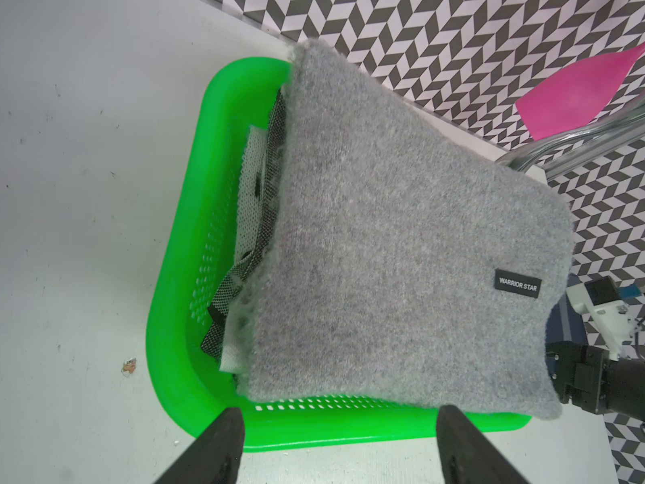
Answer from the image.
<question>Distance of the grey folded scarf @ 399,251 from the lens? Use mm. A rough figure will do.</question>
<answer>~207mm.</answer>
<question>Does point 233,139 or point 619,135 sit farther from the camera?</question>
<answer>Point 619,135.</answer>
<question>How far is point 323,335 away from point 278,420? Use mm. A rough figure will do.</question>
<answer>~54mm.</answer>
